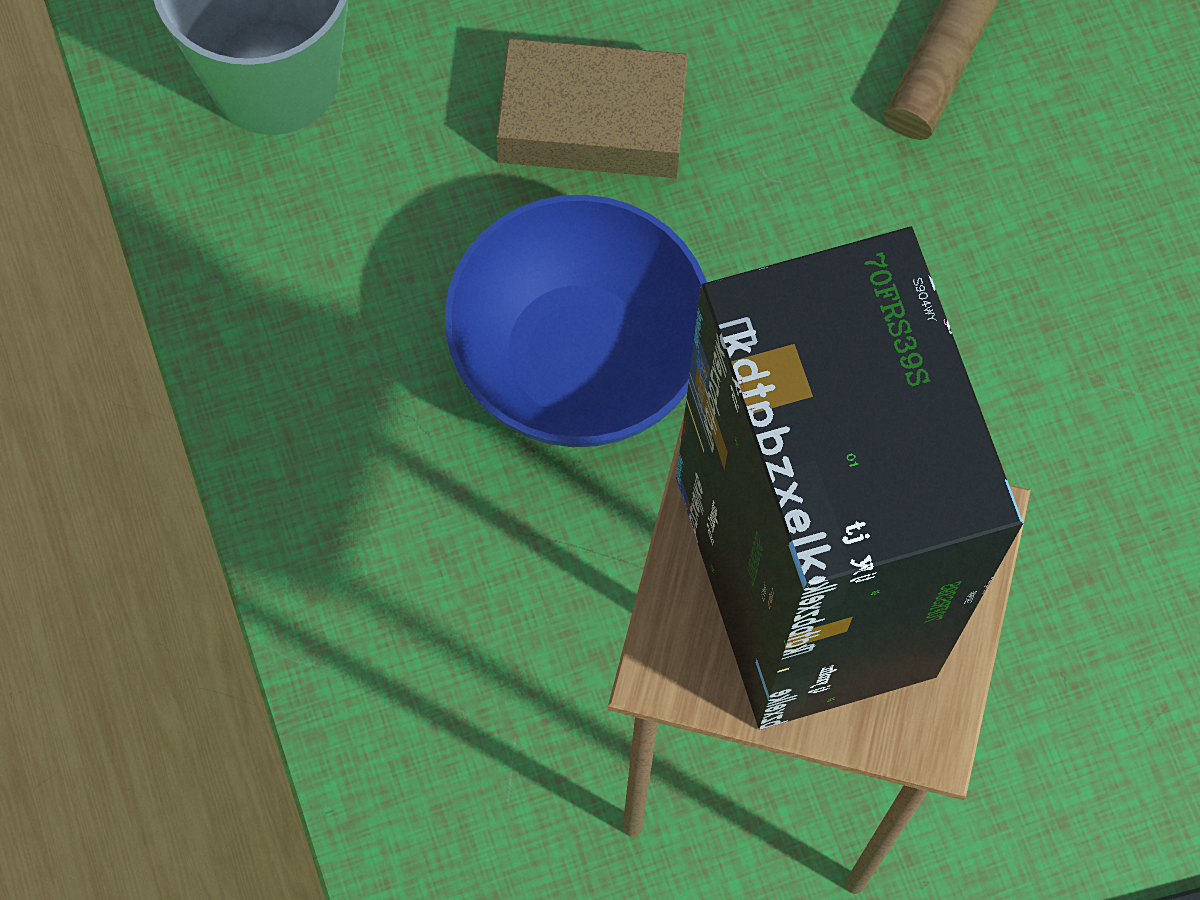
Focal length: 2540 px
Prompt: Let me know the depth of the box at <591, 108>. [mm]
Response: 1183 millimeters

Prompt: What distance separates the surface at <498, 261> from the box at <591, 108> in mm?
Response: 87 millimeters

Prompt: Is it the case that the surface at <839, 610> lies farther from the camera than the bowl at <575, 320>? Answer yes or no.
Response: no

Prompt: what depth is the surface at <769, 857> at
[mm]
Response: 1098 millimeters

